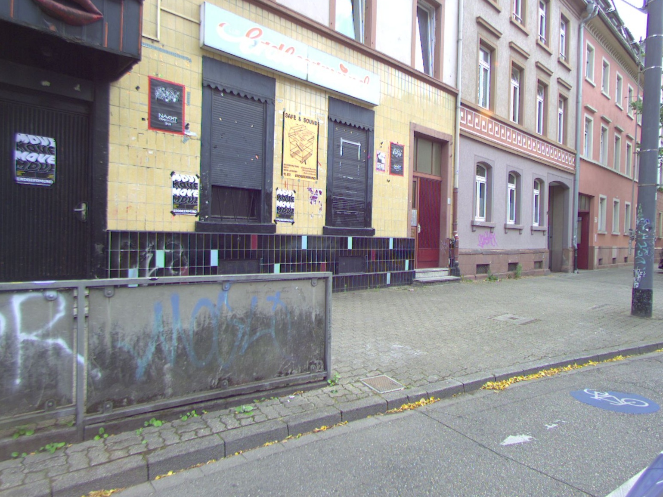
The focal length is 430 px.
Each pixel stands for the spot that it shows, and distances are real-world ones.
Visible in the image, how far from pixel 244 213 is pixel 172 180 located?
4.78 ft

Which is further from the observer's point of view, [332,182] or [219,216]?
[332,182]

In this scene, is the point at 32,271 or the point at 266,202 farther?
the point at 266,202

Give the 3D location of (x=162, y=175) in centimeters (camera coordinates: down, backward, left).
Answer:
(-105, -639, 252)

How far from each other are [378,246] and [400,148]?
2.38 meters

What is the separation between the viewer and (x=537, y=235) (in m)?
15.9

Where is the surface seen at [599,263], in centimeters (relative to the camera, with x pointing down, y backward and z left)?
(69, -2101, -1316)

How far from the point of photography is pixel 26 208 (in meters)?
5.36

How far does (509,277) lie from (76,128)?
12.5 metres

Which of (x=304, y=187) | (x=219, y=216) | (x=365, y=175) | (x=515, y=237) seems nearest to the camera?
(x=219, y=216)

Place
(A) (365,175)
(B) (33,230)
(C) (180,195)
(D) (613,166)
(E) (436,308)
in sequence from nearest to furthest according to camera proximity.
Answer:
(B) (33,230)
(C) (180,195)
(E) (436,308)
(A) (365,175)
(D) (613,166)

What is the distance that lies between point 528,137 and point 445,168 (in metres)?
5.36

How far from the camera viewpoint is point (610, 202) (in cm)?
2197

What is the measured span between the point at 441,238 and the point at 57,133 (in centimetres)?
922

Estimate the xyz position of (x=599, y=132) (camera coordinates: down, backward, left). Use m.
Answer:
(-5.40, -20.54, -12.95)

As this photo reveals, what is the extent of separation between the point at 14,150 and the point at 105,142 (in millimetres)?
1018

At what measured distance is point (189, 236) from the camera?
258 inches

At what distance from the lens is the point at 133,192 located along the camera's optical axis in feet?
20.1

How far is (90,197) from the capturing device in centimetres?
580

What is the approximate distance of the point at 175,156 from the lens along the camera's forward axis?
647 centimetres

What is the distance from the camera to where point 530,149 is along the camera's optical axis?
15.1m

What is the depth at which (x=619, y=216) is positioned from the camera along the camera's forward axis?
2378cm

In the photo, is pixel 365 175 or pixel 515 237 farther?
pixel 515 237
